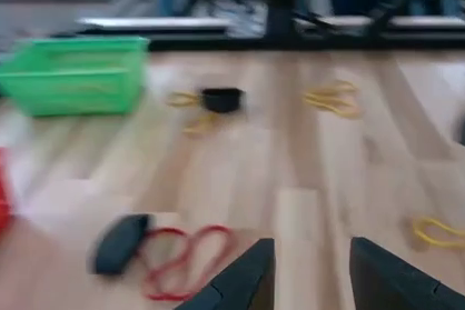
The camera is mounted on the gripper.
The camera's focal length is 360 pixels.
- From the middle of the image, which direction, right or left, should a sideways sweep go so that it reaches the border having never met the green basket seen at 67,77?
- Right.
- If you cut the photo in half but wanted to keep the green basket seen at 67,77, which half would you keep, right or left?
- Left.
